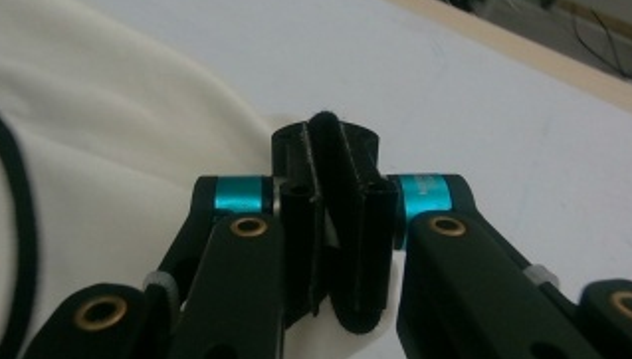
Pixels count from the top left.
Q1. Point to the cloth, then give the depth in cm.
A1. (105,106), 21 cm

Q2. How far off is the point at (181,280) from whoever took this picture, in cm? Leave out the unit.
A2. 7

